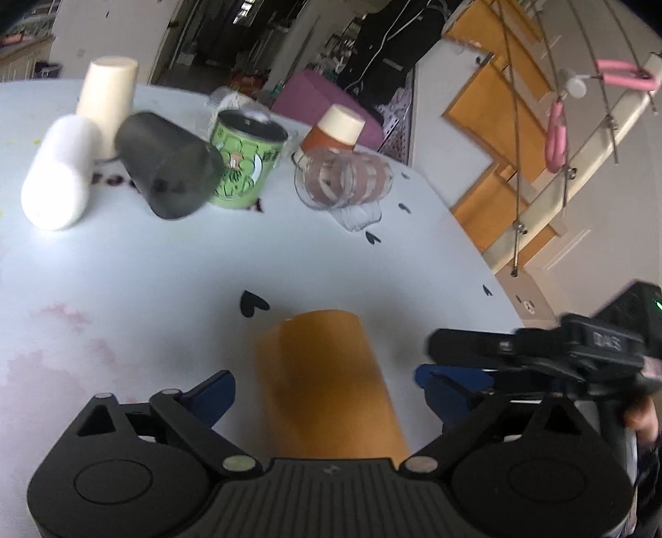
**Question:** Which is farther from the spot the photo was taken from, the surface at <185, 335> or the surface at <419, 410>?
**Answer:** the surface at <419, 410>

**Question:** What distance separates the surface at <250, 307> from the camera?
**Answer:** 8.7 inches

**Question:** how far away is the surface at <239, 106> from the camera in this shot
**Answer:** 11.5 inches

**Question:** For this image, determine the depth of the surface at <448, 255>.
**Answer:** 18.8 inches

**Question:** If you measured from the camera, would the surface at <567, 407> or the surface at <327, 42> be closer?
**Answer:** the surface at <567, 407>

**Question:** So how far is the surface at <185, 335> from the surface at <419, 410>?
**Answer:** 7.5 inches

